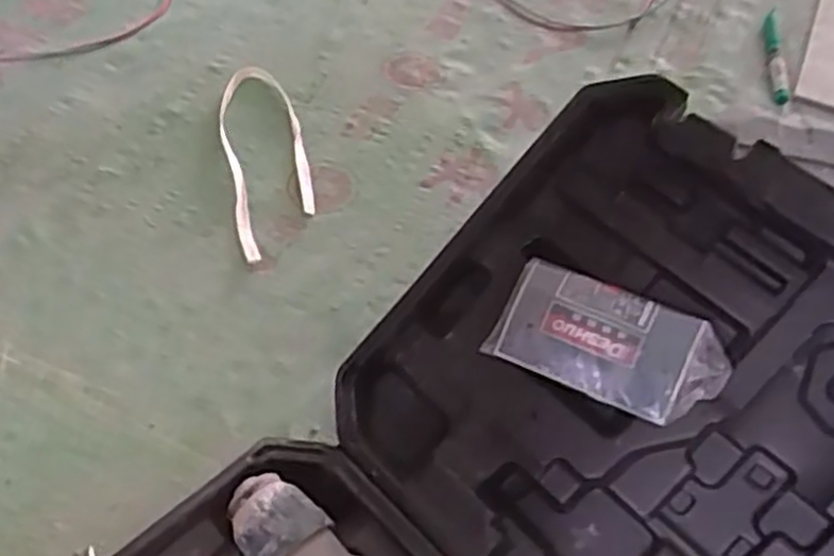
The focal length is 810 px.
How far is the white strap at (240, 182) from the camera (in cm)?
81.6
